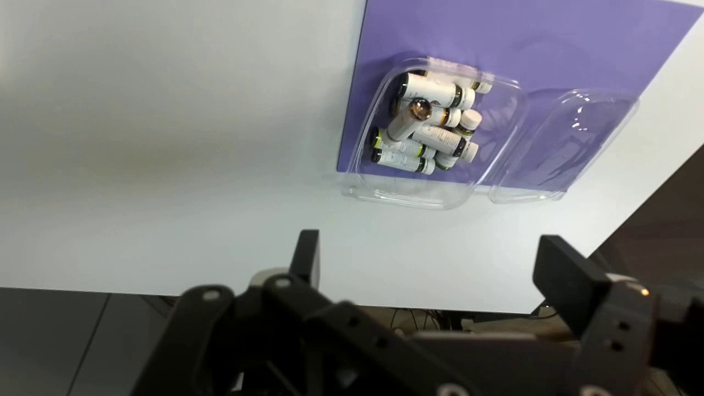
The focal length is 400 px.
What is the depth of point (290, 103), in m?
0.45
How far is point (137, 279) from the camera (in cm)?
70.5
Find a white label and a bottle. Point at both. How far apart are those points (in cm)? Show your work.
White label: at (392, 158), depth ≈ 48.2 cm
Bottle: at (414, 164), depth ≈ 49.0 cm
Offset across the image ≈ 2.8 cm
Depth offset = 49.0 - 48.2 = 0.8 cm
Straight-line distance = sqrt(offset across the image^2 + depth offset^2) = sqrt(2.8^2 + 0.8^2) = 2.9 cm
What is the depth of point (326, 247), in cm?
66.0
